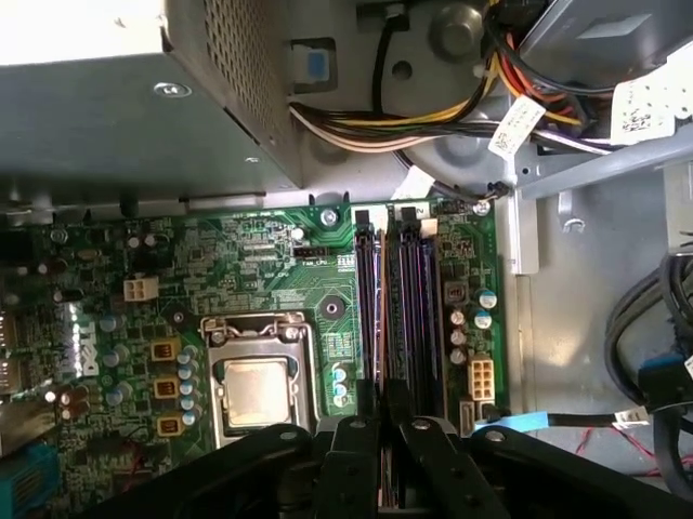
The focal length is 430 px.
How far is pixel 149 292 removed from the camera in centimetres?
20.1

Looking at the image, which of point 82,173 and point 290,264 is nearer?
point 82,173

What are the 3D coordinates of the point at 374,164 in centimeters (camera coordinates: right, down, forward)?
(1.3, -4.9, 21.2)

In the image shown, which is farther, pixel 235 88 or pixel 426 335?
pixel 426 335

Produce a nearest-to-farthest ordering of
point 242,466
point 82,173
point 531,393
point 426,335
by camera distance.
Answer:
point 242,466 → point 82,173 → point 426,335 → point 531,393

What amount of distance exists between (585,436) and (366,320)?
13.6 centimetres

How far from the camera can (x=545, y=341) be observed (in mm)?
221

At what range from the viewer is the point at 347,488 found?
8.2 cm

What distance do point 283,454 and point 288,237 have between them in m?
0.12

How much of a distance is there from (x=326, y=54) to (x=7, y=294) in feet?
0.62

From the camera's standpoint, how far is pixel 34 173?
0.445 ft

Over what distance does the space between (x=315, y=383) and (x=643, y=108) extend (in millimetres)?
165

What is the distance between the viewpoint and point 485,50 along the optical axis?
0.17m

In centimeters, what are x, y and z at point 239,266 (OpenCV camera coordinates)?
(-5.2, 0.1, 20.6)

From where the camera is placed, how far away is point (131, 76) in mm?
69

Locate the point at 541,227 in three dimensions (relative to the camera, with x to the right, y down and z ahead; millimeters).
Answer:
(100, -19, 218)

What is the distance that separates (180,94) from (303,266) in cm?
13.2

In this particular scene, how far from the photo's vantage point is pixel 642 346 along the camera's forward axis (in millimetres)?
220

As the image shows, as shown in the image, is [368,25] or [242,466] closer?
[242,466]

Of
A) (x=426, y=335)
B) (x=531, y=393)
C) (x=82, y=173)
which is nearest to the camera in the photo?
(x=82, y=173)

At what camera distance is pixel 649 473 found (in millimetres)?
223

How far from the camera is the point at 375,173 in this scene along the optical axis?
0.21m

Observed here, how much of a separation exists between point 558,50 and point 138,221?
196mm
